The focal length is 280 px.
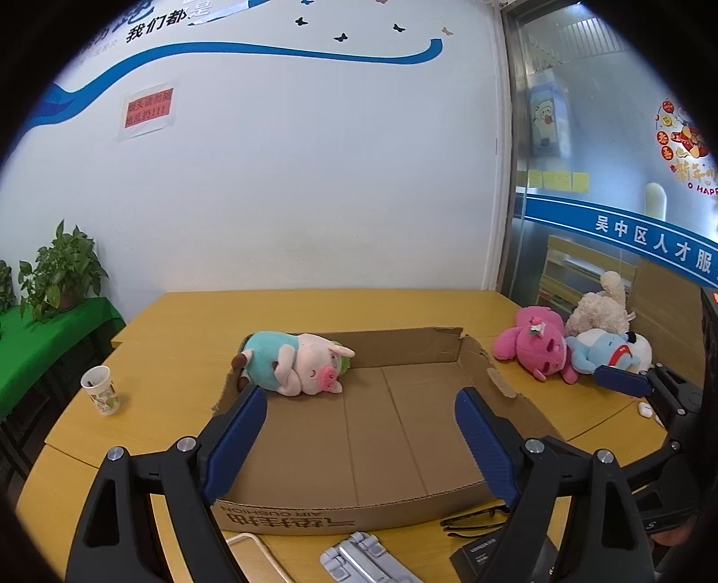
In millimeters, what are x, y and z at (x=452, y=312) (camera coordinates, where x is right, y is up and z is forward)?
(295, -5, 855)

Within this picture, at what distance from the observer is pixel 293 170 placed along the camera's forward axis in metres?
0.820

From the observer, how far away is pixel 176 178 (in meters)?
0.740

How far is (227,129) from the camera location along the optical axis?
0.713m

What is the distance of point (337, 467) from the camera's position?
1.076 ft

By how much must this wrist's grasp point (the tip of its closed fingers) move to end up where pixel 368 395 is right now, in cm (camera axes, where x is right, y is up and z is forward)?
(1.4, -11.4, 34.1)

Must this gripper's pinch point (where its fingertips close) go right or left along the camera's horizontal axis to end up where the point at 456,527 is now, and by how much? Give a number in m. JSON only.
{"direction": "right", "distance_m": 0.116}

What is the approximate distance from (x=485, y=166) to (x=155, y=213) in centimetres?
127.9

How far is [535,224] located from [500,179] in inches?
9.05

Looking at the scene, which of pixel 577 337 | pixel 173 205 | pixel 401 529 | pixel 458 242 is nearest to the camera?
pixel 401 529

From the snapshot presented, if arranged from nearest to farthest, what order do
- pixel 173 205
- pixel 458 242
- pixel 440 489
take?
pixel 440 489, pixel 173 205, pixel 458 242

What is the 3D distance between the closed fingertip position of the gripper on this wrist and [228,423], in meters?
0.066

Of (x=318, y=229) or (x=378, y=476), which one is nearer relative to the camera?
(x=378, y=476)

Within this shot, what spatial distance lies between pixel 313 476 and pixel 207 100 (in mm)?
1118

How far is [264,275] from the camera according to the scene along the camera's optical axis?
948 mm

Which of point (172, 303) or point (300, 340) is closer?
point (300, 340)

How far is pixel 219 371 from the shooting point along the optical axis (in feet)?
1.663

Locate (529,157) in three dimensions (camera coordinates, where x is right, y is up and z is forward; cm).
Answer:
(70.2, 63.8, 85.8)

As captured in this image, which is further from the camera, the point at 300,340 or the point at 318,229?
the point at 318,229

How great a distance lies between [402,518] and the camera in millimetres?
232

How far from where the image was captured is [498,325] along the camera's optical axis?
78.1cm

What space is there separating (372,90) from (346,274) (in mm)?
694

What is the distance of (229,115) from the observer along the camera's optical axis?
0.692 meters

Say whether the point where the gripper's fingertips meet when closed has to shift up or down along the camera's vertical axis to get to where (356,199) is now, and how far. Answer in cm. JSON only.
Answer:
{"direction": "up", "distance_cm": 42.0}

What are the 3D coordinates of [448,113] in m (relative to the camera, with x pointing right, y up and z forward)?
(0.330, 0.741, 0.803)

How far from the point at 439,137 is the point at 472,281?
23.79 inches

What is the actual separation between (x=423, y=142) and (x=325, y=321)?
0.716 metres
